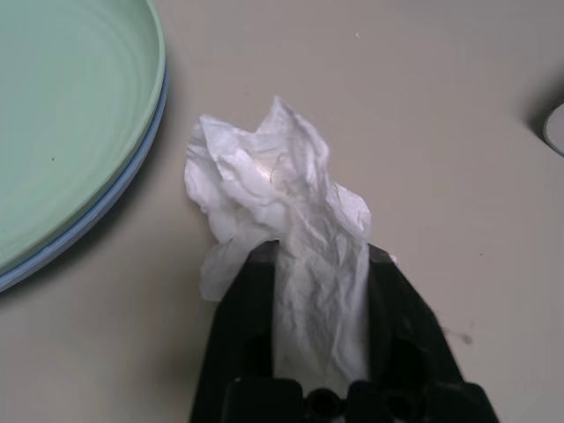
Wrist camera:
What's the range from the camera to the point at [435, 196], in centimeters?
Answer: 16.0 centimeters
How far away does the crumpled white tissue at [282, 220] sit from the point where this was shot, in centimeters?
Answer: 10.4 centimeters
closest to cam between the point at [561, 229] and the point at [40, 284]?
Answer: the point at [40, 284]
